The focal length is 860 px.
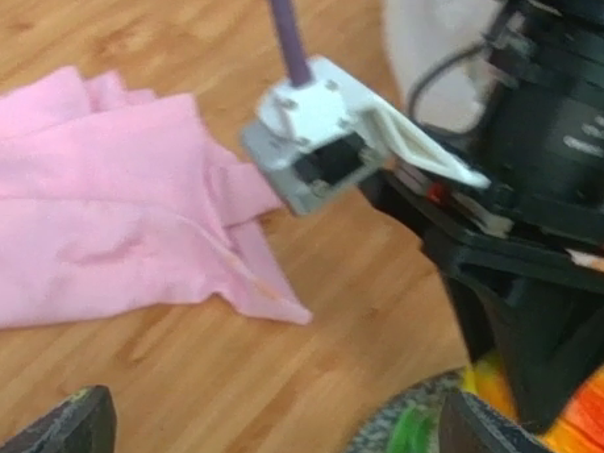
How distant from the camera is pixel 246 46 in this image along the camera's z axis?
702 mm

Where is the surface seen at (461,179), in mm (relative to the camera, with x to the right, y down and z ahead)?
(54, -15, 296)

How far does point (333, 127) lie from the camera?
280 millimetres

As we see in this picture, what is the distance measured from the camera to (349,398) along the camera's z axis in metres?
0.548

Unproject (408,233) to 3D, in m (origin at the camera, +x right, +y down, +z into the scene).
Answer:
(0.077, 0.007, 0.626)

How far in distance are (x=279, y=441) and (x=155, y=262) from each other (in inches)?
5.54

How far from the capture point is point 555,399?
352 mm

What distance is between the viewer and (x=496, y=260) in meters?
0.292

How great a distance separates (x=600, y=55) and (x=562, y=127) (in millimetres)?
26

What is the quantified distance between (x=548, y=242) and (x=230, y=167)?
353 millimetres

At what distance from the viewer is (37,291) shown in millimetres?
534

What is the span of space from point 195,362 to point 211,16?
309mm

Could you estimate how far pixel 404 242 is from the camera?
621 millimetres

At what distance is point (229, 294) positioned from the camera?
0.564 m

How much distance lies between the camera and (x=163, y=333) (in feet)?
1.810

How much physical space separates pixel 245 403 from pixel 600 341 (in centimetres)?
25.5

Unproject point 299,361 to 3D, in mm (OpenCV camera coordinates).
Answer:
(-2, 89, 556)
